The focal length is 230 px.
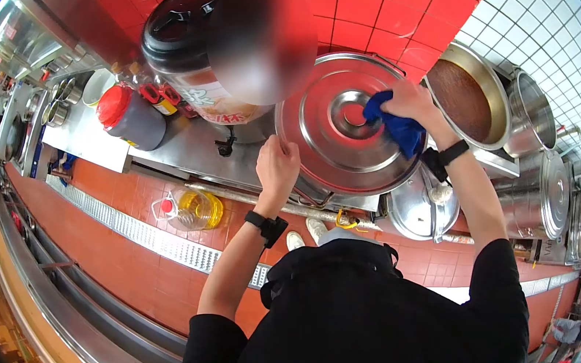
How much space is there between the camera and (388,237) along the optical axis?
59.62 inches

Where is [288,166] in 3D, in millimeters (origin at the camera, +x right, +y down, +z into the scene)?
(-4, -29, 432)

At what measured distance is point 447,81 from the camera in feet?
2.253

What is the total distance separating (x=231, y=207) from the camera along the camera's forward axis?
1.619 meters

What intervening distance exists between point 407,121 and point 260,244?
37.5 centimetres

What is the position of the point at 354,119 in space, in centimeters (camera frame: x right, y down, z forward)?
(14.6, -14.1, 48.3)

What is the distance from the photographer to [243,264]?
0.370 m

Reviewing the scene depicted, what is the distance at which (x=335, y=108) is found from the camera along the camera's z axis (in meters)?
0.491

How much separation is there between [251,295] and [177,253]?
4.020ft

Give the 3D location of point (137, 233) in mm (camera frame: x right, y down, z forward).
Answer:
(-1300, 447, 1559)

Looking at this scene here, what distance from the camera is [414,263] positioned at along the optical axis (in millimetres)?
1448

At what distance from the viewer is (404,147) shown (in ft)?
1.483

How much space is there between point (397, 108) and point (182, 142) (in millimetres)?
770

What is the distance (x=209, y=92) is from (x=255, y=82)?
0.090 meters

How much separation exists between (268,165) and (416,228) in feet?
2.170

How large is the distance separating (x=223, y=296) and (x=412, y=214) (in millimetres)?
733

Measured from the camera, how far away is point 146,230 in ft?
5.139

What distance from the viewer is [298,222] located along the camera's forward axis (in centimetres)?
149.3
